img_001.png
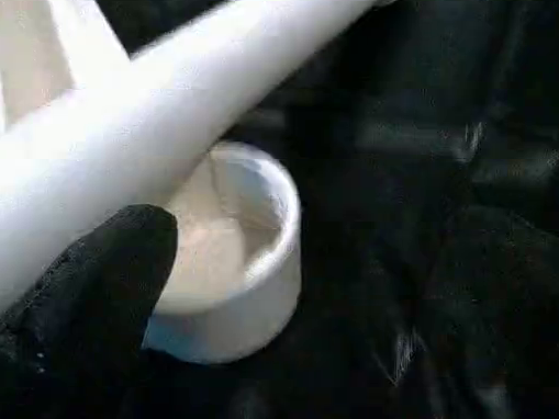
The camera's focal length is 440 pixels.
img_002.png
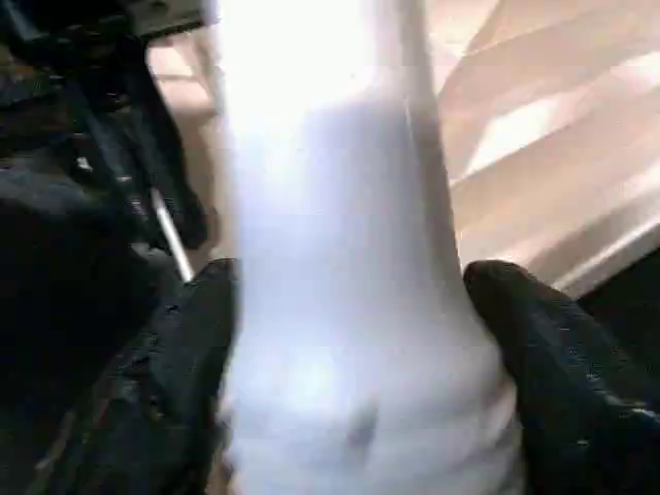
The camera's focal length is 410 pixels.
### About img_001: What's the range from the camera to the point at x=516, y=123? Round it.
20 cm

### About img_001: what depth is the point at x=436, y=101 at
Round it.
22 cm

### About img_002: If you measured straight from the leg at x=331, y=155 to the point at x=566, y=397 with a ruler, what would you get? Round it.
5 cm

